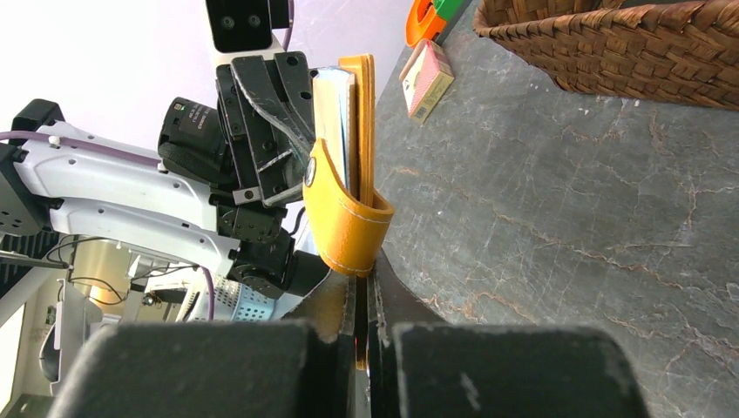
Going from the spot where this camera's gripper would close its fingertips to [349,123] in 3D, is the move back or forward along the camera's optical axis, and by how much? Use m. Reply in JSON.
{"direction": "back", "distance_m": 0.051}

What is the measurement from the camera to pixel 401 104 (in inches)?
21.39

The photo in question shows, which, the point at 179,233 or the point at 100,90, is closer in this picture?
the point at 179,233

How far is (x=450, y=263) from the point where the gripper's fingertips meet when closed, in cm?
17.5

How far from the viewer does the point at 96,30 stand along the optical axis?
1.989ft

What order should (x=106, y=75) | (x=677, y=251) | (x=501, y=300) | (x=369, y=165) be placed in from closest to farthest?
(x=369, y=165), (x=677, y=251), (x=501, y=300), (x=106, y=75)

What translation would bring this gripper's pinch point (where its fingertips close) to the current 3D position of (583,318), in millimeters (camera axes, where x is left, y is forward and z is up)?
(-111, 39, -38)

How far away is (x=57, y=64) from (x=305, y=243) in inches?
19.90

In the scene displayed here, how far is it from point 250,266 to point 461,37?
37.1cm

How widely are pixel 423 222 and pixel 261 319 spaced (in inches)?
23.45

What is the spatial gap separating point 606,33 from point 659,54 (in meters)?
0.020

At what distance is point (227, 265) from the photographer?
46.3 cm

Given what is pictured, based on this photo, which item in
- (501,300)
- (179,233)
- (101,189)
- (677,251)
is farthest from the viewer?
(179,233)

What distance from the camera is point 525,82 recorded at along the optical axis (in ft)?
0.971

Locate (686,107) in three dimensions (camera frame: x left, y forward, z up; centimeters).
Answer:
(-15.0, 17.6, 4.8)

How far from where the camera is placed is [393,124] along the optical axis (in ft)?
1.792

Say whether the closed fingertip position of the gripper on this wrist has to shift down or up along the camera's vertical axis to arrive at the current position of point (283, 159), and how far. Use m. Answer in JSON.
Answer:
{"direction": "up", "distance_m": 0.049}

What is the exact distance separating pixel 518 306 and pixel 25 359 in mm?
4416

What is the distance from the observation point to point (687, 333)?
0.486 ft

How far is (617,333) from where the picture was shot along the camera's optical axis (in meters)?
0.171

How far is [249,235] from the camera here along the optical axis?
1.276 feet

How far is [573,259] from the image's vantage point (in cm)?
20.5

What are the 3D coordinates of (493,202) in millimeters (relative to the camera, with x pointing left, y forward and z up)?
(-95, 284, 6)

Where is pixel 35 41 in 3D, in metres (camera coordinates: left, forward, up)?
(0.532, 0.599, 0.271)

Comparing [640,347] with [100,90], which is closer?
[640,347]

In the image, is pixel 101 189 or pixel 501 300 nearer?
pixel 501 300

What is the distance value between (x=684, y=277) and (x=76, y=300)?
0.938 meters
